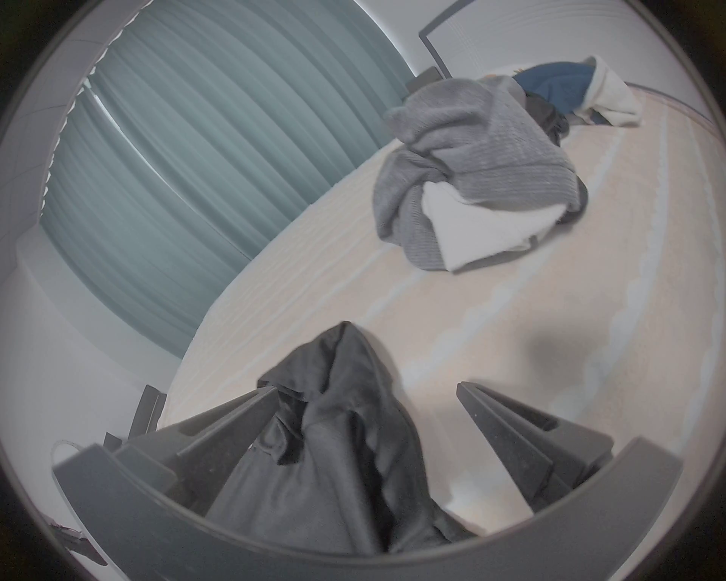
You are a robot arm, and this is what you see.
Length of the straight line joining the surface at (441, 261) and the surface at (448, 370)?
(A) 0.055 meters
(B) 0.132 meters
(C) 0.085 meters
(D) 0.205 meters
C
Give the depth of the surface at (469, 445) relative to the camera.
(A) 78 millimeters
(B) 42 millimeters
A
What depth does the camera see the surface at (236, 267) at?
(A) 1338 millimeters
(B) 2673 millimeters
A
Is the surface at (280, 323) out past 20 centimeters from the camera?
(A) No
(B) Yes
B
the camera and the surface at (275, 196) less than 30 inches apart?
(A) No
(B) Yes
A
